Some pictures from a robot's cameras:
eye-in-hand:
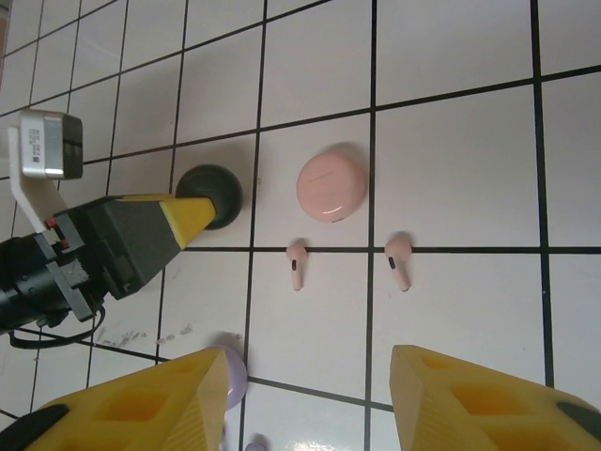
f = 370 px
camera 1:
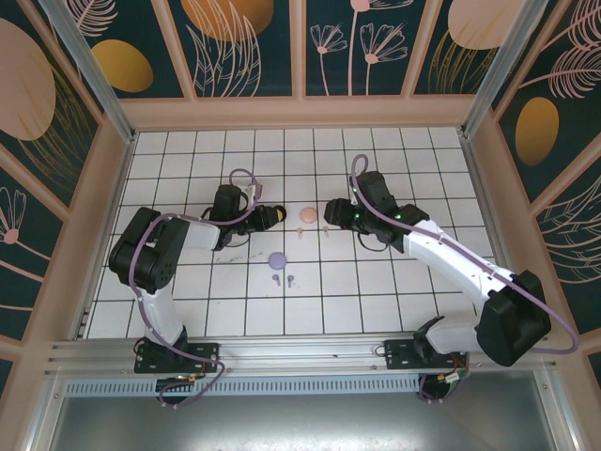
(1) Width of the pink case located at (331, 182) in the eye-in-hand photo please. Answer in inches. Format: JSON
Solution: {"result_in": 2.0}
